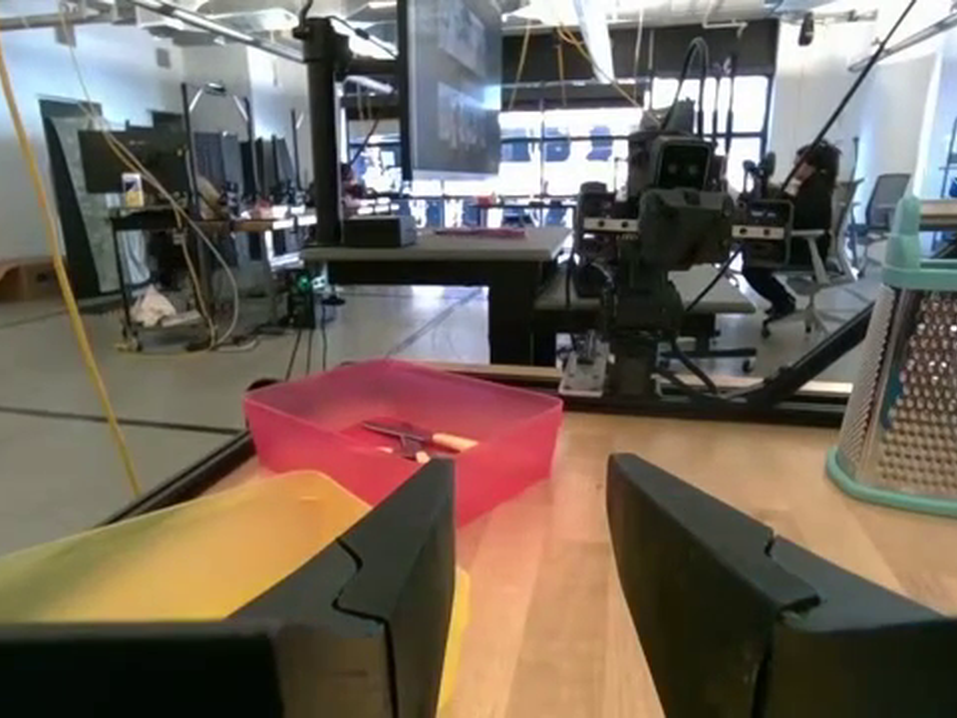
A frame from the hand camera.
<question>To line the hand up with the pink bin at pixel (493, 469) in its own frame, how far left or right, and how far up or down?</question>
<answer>0.011 metres to the right, 0.206 metres down</answer>
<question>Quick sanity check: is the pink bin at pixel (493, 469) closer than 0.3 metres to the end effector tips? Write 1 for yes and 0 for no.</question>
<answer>0</answer>
